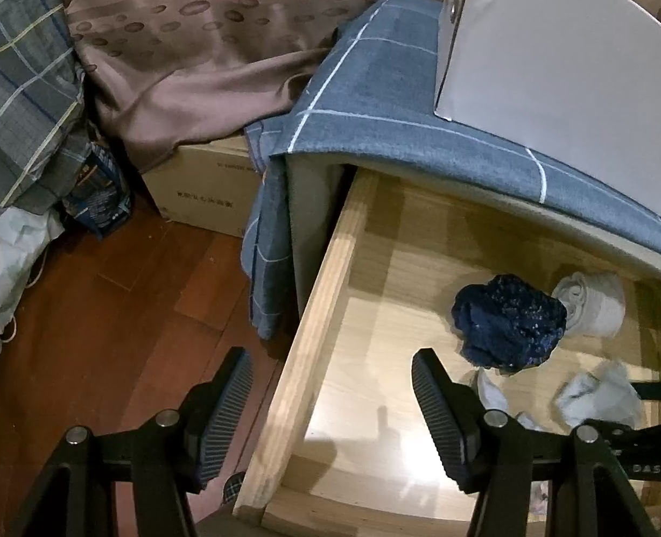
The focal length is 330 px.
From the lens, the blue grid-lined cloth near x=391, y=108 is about sixteen centimetres away.
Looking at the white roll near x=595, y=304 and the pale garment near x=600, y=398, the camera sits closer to the pale garment.
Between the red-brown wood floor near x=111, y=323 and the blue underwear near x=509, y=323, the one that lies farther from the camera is the red-brown wood floor.
